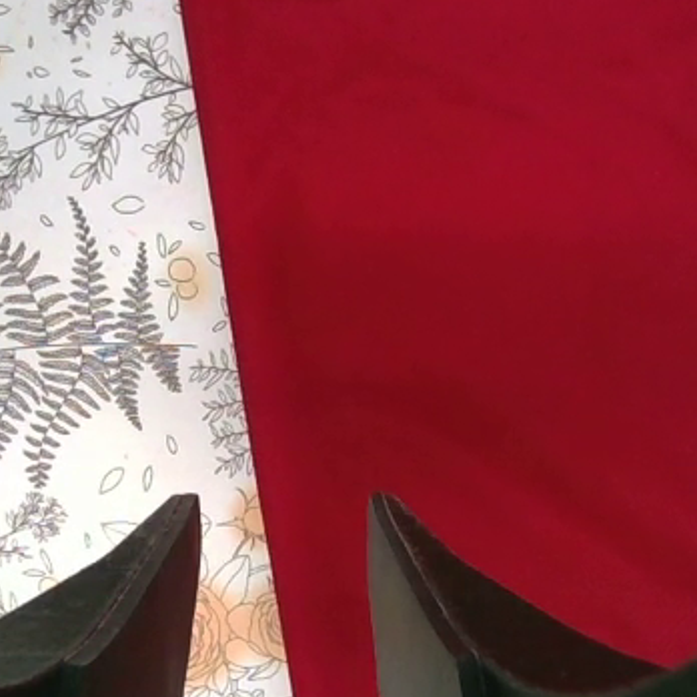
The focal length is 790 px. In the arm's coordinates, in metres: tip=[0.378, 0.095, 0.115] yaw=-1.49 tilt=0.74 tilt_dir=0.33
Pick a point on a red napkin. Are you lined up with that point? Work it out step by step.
Red napkin: at (571, 197)
Going straight down, the gripper lands at: (358, 424)
Error right in the picture ≈ 0.061 m
Error up in the picture ≈ 0.068 m
Picture right, in the arm's axes = (cos(yaw), sin(yaw)) = (cos(-1.49), sin(-1.49)) = (0.081, -0.997)
Picture up, in the arm's axes = (-sin(yaw), cos(yaw)) = (0.997, 0.081)
Move = error right × picture right + error up × picture up = 0.061 × (0.081, -0.997) + 0.068 × (0.997, 0.081) = (0.073, -0.055) m
Goal = tip + move = (0.378, 0.095) + (0.073, -0.055) = (0.451, 0.040) m
Length of the move = √(0.073² + (-0.055)²) = 0.091 m
Lined up (within 0.02 m)? 0.091 ≥ 0.02, so no
